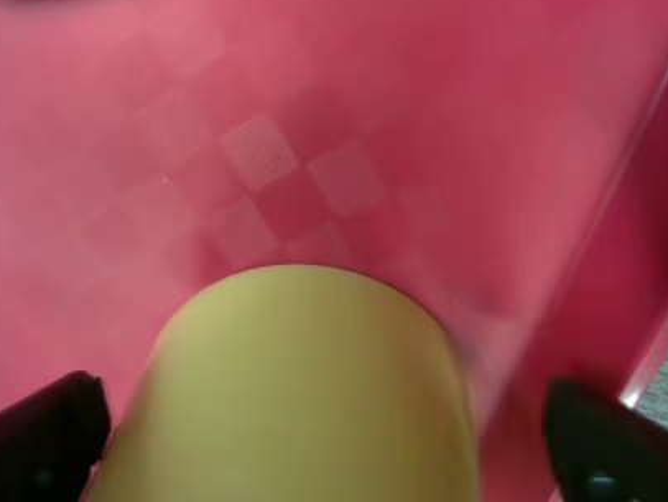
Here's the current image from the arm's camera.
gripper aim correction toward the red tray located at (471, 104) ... 2.6 cm to the right / 4.7 cm up
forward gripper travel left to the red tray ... 2.4 cm
